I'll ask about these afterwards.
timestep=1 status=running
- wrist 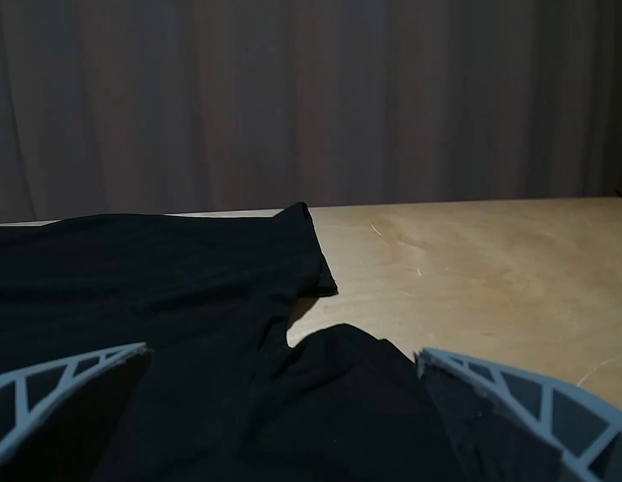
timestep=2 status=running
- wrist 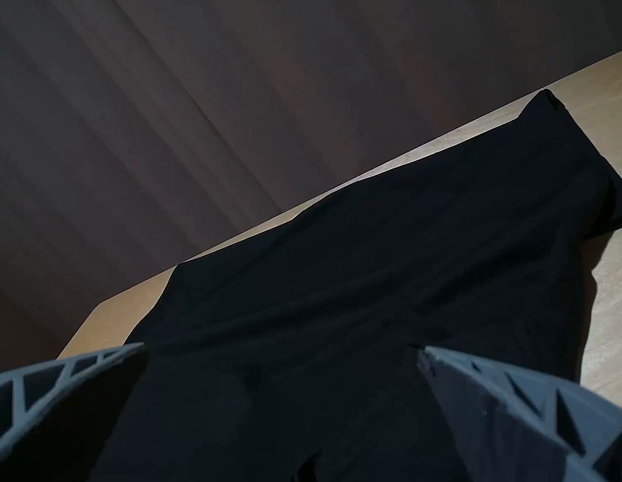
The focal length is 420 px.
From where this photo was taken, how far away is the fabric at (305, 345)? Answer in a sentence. The range from the camera to the fabric at (305, 345) is 0.293 m.
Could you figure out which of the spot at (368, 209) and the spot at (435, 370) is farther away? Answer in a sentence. Between the spot at (368, 209) and the spot at (435, 370), the one lying at greater depth is the spot at (368, 209).
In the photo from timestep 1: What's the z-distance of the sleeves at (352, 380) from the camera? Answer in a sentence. The distance between the camera and the sleeves at (352, 380) comes out to 0.199 m.
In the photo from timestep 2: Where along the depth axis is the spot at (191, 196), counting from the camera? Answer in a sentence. The camera is separated from the spot at (191, 196) by 1.246 m.
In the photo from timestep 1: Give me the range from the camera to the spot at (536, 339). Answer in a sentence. Measured from the camera, the spot at (536, 339) is 0.235 m away.
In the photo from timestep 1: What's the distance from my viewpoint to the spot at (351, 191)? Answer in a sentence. Looking through the camera, the spot at (351, 191) is about 1.033 m away.
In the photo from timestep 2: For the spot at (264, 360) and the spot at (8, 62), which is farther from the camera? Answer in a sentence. Ranking the spot at (264, 360) and the spot at (8, 62) by depth, the farther comes out as the spot at (8, 62).
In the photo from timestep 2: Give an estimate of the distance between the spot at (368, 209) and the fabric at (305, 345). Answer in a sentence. Measured in 3D, the distance from the spot at (368, 209) to the fabric at (305, 345) is 0.139 m.
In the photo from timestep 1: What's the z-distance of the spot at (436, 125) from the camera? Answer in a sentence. Relative to the camera, the spot at (436, 125) sits at a depth of 0.968 m.
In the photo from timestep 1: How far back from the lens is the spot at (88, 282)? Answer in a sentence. The camera sees the spot at (88, 282) at a depth of 0.279 m.
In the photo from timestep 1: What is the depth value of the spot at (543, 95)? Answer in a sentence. The z-distance from the camera to the spot at (543, 95) is 0.947 m.
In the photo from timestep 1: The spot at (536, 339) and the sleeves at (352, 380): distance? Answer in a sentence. The spot at (536, 339) and the sleeves at (352, 380) sit about 0.117 m from each other.
